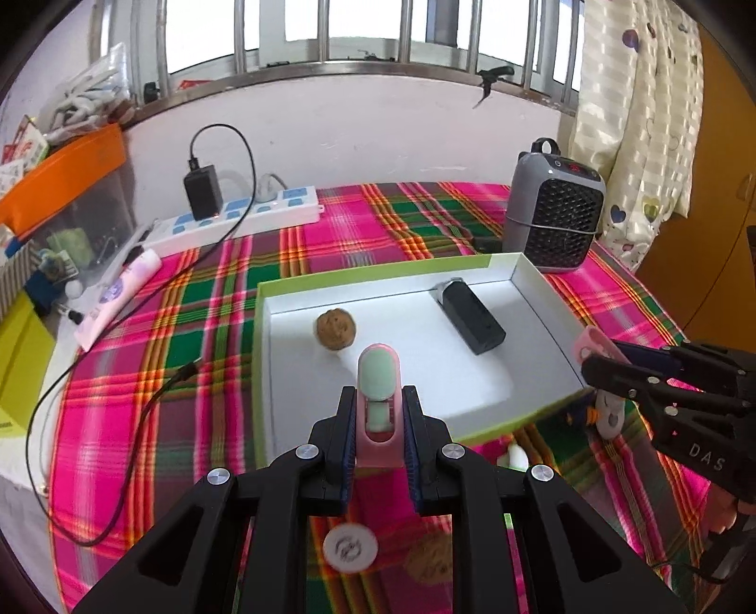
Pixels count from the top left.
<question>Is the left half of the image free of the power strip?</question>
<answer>no</answer>
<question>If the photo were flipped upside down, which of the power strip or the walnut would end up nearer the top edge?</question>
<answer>the walnut</answer>
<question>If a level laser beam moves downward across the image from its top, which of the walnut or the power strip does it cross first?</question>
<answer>the power strip</answer>
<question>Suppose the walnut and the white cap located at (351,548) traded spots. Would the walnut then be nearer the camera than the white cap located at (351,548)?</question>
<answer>yes</answer>
